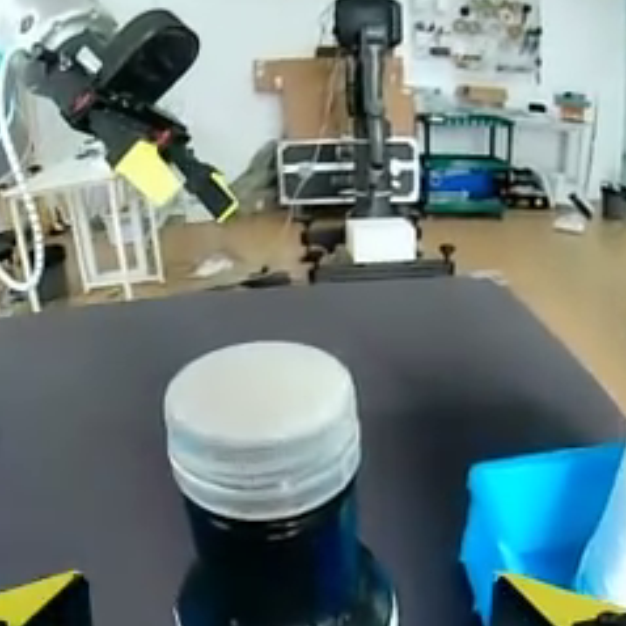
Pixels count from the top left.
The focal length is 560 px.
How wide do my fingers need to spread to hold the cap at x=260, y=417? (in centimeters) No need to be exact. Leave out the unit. 4
